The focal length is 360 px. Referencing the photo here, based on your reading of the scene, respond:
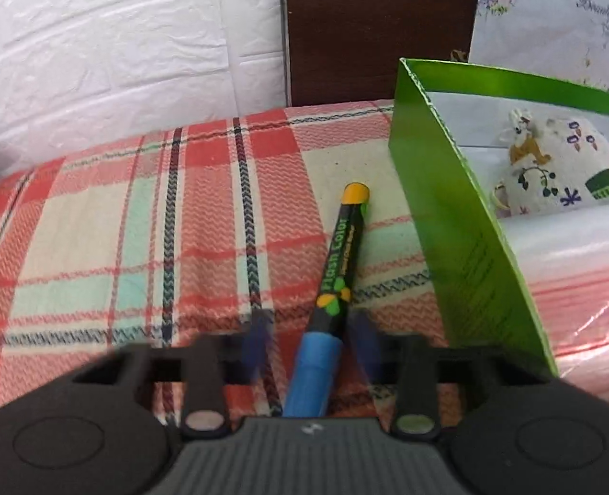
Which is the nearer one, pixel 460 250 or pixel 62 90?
pixel 460 250

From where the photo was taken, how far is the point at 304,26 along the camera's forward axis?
0.245m

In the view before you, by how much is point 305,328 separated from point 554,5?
0.404m

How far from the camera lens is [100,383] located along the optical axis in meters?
0.074

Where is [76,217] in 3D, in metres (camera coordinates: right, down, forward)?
(-0.156, -0.020, 0.208)

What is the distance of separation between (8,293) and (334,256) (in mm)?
202

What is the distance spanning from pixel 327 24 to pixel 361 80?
0.063 meters

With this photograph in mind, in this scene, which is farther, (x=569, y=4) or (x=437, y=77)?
(x=569, y=4)

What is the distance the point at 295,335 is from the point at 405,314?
0.053m

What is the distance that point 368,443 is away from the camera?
0.183 feet

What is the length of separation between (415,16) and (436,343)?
0.855 ft

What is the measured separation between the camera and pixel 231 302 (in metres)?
0.170

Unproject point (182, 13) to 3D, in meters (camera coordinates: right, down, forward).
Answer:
(-0.096, -0.181, 0.222)

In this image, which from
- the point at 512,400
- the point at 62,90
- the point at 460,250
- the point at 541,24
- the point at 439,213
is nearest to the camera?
the point at 512,400

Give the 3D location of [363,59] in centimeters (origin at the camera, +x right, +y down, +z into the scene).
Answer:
(5.0, -16.1, 27.4)

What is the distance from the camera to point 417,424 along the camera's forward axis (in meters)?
0.060

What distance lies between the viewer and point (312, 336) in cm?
14.4

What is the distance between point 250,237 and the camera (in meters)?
0.197

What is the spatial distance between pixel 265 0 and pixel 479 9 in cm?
19.3

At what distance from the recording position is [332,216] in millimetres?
205

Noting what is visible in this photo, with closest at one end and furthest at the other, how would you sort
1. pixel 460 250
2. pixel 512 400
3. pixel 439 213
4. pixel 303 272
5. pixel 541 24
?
pixel 512 400
pixel 460 250
pixel 439 213
pixel 303 272
pixel 541 24

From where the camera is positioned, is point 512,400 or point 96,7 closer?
point 512,400

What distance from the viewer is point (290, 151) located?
24.6 cm
